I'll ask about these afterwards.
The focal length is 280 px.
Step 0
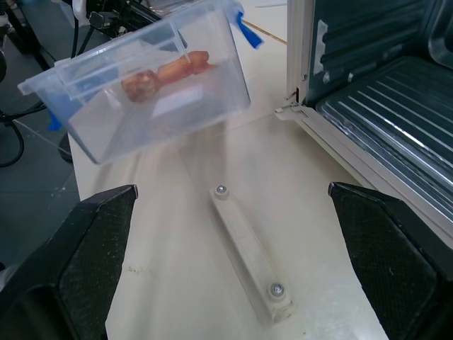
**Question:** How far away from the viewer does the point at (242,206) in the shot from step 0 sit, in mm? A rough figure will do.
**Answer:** 276

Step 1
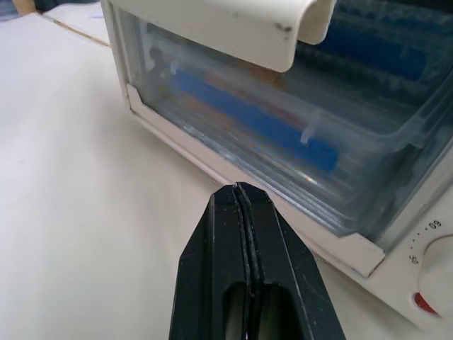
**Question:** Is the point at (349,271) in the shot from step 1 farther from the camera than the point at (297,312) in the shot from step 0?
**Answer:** No

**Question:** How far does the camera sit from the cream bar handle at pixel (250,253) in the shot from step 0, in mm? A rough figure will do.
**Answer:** 227

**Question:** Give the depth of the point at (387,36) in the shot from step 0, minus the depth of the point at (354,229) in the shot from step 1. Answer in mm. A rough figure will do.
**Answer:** 137

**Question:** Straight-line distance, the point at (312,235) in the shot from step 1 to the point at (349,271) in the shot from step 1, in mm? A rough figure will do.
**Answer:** 30

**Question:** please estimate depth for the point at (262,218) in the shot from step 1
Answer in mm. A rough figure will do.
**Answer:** 70

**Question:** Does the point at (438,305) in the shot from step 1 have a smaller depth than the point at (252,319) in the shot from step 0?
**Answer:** Yes

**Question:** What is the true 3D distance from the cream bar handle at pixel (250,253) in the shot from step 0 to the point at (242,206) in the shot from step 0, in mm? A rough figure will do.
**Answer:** 58

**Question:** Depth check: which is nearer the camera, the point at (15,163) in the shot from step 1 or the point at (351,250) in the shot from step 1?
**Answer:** point at (351,250) in the shot from step 1

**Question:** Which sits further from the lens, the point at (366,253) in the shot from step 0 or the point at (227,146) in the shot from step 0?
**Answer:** point at (227,146) in the shot from step 0

